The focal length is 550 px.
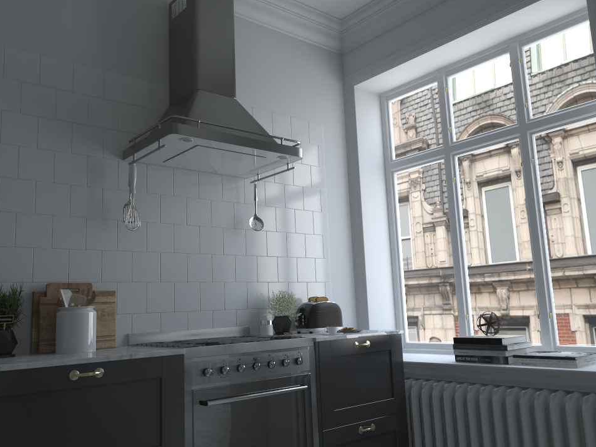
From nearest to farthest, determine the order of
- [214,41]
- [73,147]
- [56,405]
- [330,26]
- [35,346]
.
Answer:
[56,405] < [35,346] < [73,147] < [214,41] < [330,26]

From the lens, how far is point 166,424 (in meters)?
2.34

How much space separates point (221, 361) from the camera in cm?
257

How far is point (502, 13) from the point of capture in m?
3.33

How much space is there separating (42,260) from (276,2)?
2.33m

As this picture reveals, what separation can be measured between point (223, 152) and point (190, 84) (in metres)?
0.47

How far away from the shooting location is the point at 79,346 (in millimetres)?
2492

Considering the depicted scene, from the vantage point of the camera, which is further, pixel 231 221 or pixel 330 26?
pixel 330 26

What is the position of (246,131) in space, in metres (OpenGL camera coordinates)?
(-0.27, 0.49, -2.92)

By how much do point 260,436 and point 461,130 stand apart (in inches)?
97.5

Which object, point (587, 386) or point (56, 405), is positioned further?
point (587, 386)

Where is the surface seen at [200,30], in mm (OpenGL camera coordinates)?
(-553, 1091, -3119)

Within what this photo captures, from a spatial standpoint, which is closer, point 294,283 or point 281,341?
point 281,341

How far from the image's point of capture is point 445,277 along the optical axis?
12.9 feet

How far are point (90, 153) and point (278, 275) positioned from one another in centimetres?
139

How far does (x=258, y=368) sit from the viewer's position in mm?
2676

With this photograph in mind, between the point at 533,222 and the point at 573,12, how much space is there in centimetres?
128

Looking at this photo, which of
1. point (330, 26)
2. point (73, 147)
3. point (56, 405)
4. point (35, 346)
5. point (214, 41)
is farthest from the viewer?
point (330, 26)

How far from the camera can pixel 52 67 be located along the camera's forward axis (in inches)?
113

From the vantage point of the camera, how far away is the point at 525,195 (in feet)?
11.4

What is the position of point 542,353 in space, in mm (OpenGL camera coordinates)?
(1355, -720, -3082)

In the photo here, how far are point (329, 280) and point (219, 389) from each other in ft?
5.07

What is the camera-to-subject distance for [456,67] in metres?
3.93
